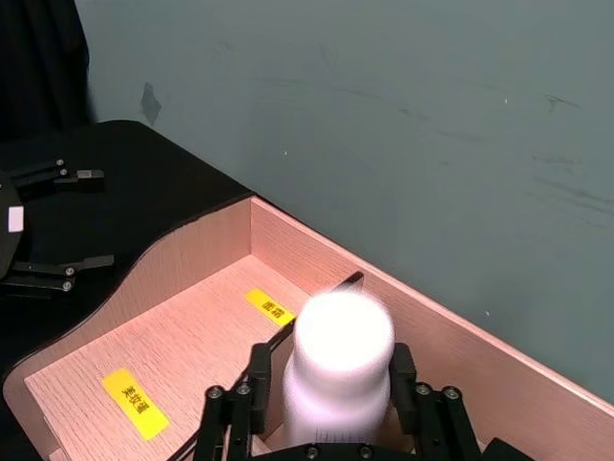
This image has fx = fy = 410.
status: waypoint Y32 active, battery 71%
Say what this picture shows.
It shows a robot gripper holding a white bottle-like object over a wooden tray with yellow labels.
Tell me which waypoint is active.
The active waypoint is Y32.
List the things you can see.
A white bottle-like object, black gripper jaws, a wooden tray, two yellow labels, another gripper, a black surface and a gray-green wall.
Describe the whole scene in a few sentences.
A black gripper holds a white, rounded bottle-like object above a light wooden tray with a curved side. Two yellow labels with dark characters are stuck to the tray's floor, and a second dark gripper is visible at the left over a black surface. A scuffed gray-green wall fills the background.
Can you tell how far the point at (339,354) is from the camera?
12.7 cm from the camera.
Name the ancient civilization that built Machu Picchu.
Machu Picchu was built by the Inca.
